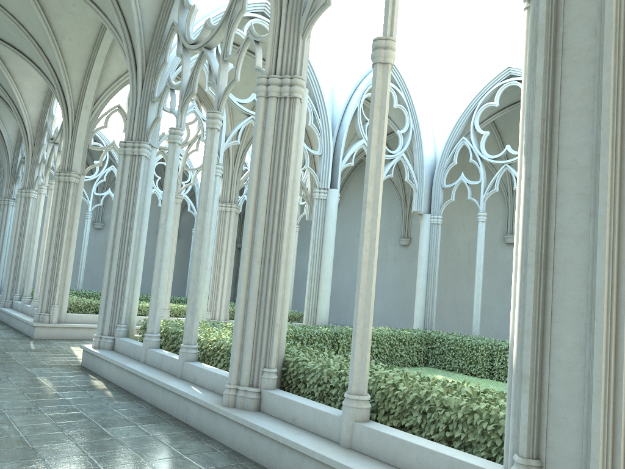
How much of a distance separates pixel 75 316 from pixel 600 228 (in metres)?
13.1

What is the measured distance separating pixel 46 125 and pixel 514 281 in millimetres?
16660

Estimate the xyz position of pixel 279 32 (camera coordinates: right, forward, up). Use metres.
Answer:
(-0.39, 6.36, 2.38)

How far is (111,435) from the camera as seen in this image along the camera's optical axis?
5633mm

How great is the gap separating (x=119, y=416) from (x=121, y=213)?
4.26 metres

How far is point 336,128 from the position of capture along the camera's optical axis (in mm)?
13121

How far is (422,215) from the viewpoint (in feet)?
49.4

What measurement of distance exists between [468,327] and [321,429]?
48.3 ft

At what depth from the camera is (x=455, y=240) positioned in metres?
19.5

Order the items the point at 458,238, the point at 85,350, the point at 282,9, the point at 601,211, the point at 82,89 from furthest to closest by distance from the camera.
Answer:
the point at 458,238 > the point at 82,89 > the point at 85,350 > the point at 282,9 > the point at 601,211

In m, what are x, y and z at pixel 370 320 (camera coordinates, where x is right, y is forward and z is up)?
(0.51, 4.78, -0.76)

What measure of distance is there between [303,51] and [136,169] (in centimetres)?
471

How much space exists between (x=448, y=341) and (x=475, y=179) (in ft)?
26.8

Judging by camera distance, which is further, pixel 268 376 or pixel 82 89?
pixel 82 89

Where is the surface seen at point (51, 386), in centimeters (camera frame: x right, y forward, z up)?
(-370, 768, -216)

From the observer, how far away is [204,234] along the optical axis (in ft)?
24.5

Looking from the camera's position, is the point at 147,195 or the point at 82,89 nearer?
the point at 147,195

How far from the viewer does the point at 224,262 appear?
1605 cm

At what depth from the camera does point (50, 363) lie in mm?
9617

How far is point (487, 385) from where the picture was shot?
36.6 feet

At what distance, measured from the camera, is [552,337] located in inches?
127

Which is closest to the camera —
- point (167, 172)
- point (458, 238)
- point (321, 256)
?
point (167, 172)

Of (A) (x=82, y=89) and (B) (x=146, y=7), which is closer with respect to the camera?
(B) (x=146, y=7)
